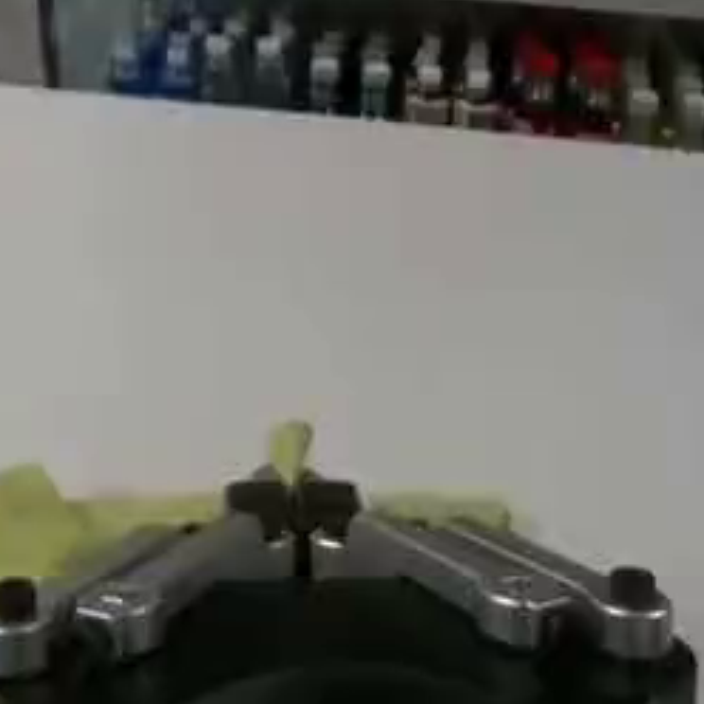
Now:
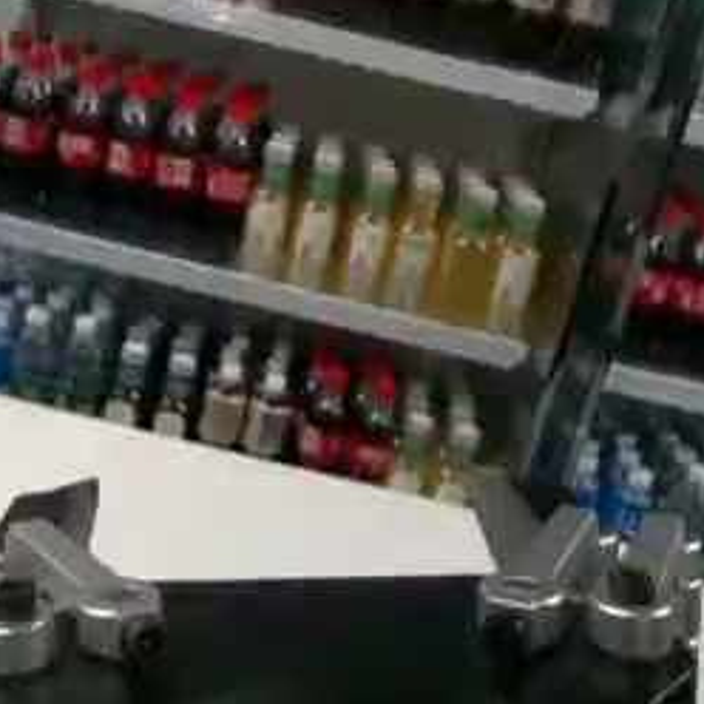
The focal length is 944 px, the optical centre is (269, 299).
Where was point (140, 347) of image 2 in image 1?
[329, 63]
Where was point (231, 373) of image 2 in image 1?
[429, 76]
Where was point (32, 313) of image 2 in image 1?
[212, 44]
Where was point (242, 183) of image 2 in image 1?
out of view
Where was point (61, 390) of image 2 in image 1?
hidden
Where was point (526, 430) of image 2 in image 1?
out of view
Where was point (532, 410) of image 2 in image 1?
out of view
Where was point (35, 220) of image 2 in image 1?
out of view
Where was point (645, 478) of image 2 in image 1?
out of view
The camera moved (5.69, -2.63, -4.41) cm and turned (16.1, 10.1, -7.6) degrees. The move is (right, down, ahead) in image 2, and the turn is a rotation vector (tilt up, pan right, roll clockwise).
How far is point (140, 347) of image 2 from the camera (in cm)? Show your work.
Same point in image 1: (329, 63)
Lens distortion: small
With the camera's turn undone = (329, 63) rotated by (-16.1, -10.1, 7.6) degrees = (175, 331)
Parallax in x = 175 - 140 = 35 px
Pixels from centre = 175 - 269 = -94 px
Depth = (focal length · move right - pixels from centre · move ahead) / parallax = (944 · 5.69 - (-94) · (-4.41)) / 35 = (5371.36 - 414.54) / 35 = 4956.82 / 35 = 141.6 cm
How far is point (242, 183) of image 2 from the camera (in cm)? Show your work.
Same point in image 1: out of view, so can't triangulate
Depth by eye ≈ 133.3 cm
